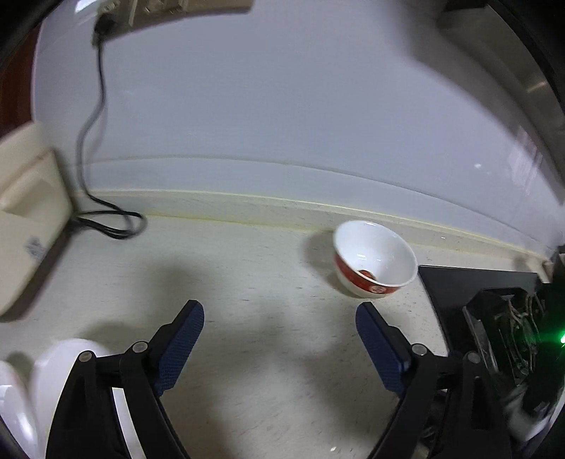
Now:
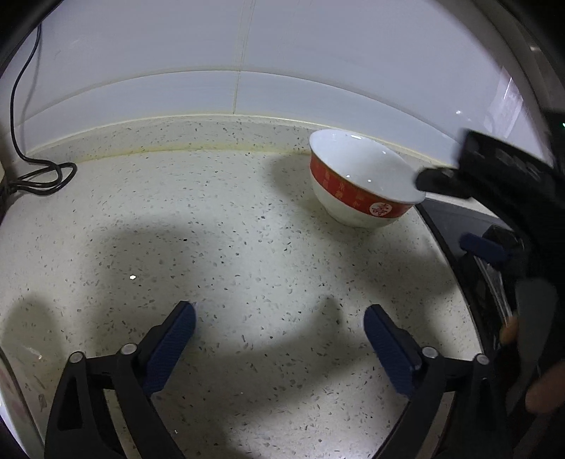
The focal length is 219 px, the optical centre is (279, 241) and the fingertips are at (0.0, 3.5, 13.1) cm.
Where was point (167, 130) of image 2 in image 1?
[228, 206]
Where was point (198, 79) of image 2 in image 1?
[254, 169]
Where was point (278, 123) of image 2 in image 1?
[317, 208]
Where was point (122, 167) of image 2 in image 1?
[187, 228]
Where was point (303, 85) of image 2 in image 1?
[337, 178]
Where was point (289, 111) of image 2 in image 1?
[327, 197]
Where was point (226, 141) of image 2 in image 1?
[274, 220]
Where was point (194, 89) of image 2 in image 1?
[251, 177]
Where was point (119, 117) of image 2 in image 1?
[185, 186]
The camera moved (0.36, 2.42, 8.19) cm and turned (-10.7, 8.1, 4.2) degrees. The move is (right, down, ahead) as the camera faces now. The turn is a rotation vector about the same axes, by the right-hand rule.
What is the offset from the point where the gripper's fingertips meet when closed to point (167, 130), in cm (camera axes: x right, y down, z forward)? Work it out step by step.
Same point in image 1: (228, 206)
Lens distortion: too large to triangulate
Depth by eye: about 19.5 cm
Right of the camera: about -12.3 cm
Down from the camera: about -12.2 cm
Offset = (right, down, depth) - fingertips = (-12.3, -12.2, 19.5) - (0.0, 3.5, 13.1) = (-12.3, -15.7, 6.4) cm
Would closing now pinch that exact spot? no
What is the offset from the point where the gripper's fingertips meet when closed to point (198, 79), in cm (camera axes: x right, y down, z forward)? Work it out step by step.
Same point in image 1: (254, 169)
Lens distortion: too large to triangulate
Depth by eye: about 16.8 cm
Right of the camera: about -8.4 cm
Down from the camera: about -16.7 cm
Offset = (right, down, depth) - fingertips = (-8.4, -16.7, 16.8) - (0.0, 3.5, 13.1) = (-8.4, -20.2, 3.7) cm
Would closing now pinch that exact spot? no
